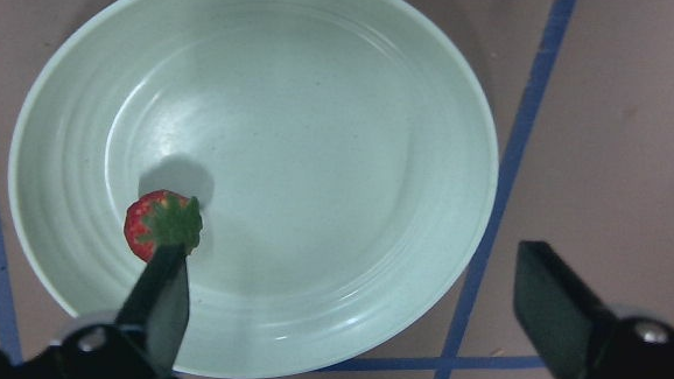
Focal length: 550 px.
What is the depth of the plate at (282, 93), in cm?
22.9
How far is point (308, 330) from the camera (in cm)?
27.1
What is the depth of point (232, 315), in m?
0.27
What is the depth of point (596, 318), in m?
0.11
